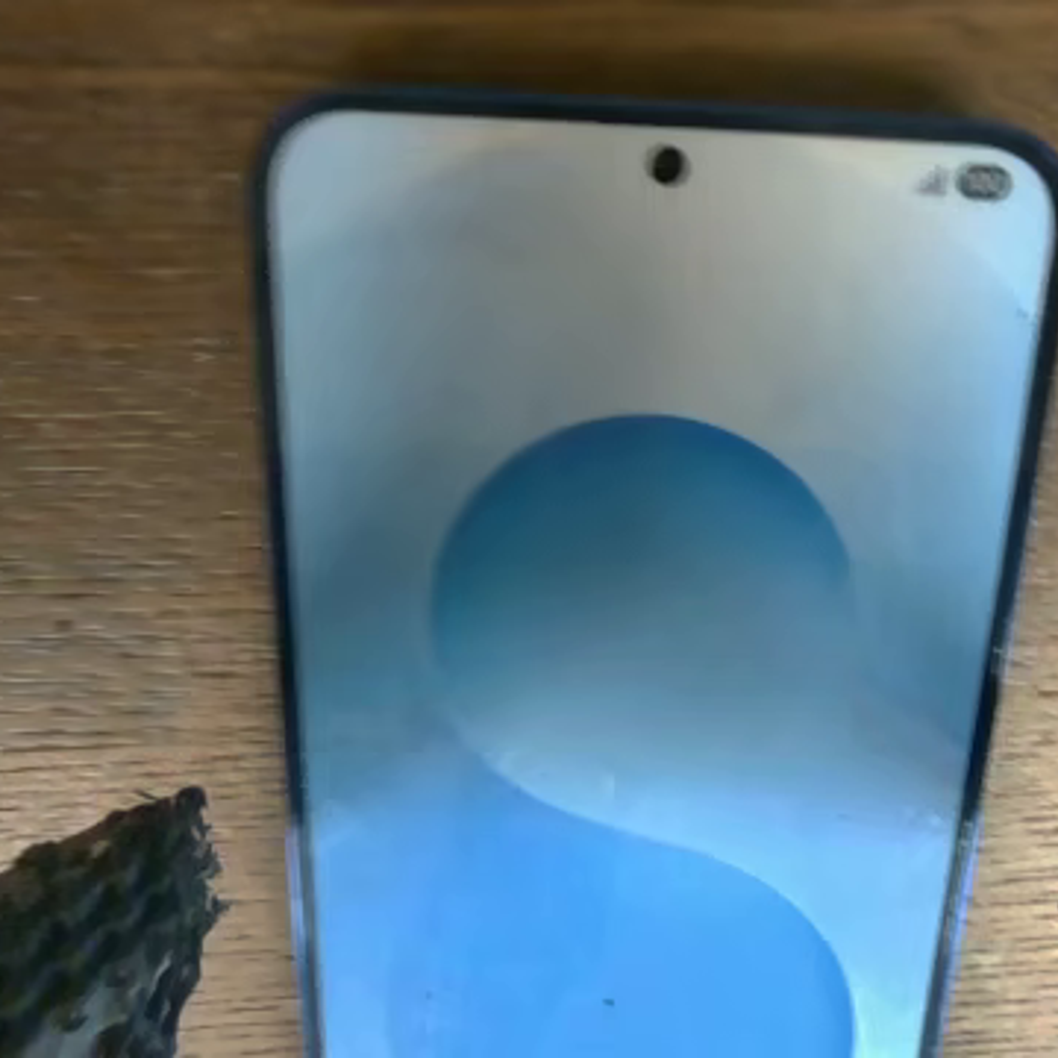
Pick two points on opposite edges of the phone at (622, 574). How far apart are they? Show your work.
Real size ≈ 7.9 cm
Edge pixels: (277, 574), (1015, 574)
Size in the image = 1015 − 277 = 738 px
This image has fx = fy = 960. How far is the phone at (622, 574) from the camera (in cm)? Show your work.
Distance = focal length × real size ÷ size in the image = 960 × 7.9 ÷ 738 = 10.3 cm
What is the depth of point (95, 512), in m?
0.10
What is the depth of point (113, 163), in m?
0.09
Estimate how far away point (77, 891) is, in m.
0.08
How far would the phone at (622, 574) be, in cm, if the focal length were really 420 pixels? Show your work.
Distance = focal length × real size ÷ size in the image = 420 × 7.9 ÷ 738 = 4.5 cm
